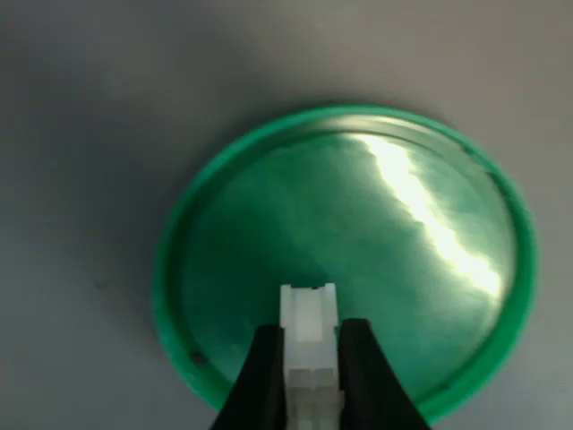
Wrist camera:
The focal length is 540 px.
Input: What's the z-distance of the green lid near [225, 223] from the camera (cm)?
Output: About 12cm.
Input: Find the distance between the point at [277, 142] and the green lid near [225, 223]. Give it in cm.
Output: About 2cm.
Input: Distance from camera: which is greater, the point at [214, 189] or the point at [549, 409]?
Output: The point at [549, 409].
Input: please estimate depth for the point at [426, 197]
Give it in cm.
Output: About 12cm.
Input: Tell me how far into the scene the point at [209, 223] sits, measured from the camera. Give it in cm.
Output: About 12cm.
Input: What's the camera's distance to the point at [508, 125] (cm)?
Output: About 12cm.
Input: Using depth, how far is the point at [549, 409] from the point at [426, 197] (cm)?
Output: About 7cm.
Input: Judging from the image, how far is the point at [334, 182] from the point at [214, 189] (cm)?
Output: About 3cm.
